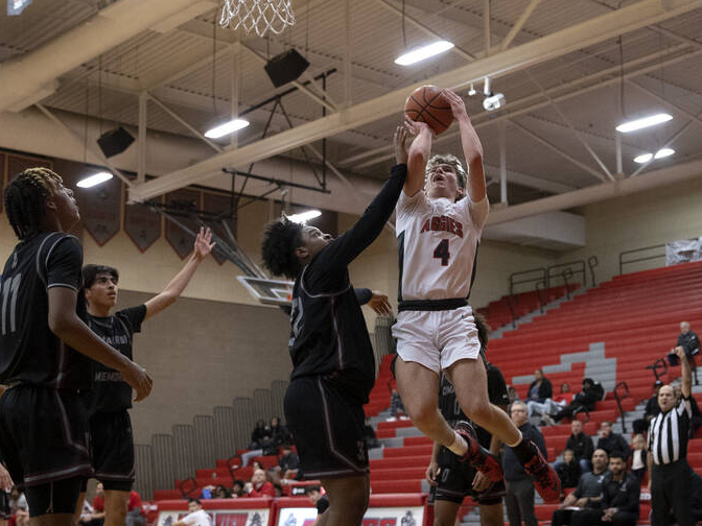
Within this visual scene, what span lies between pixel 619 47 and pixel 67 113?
11.0 metres

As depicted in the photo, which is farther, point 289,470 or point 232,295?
point 232,295

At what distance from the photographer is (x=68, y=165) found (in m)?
23.7

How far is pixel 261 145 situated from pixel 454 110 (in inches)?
537

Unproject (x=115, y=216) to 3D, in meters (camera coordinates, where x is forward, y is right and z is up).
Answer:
(24.26, -5.20, 1.02)

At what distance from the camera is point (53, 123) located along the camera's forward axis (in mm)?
21079

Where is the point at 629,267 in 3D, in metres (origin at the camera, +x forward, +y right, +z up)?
(27.87, 7.29, -0.12)

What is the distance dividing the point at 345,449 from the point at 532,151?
70.1ft

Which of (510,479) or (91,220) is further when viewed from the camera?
(91,220)

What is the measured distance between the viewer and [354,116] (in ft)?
55.7

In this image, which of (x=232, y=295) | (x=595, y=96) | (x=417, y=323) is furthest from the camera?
(x=232, y=295)

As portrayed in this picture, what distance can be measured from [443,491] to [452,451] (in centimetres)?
100

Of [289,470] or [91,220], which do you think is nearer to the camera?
[289,470]

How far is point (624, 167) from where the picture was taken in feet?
86.4

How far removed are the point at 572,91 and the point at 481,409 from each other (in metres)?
17.1

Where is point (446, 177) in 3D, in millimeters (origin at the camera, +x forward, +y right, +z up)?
(5373, 478, 424)

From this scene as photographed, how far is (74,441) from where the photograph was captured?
12.0 ft

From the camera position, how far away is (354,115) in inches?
669

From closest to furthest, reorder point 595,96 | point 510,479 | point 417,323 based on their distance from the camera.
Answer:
point 417,323
point 510,479
point 595,96

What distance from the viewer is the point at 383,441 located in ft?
70.0

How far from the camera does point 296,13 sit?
58.3 feet

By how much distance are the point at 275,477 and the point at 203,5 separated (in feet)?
26.6

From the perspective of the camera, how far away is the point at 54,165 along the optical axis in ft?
78.5
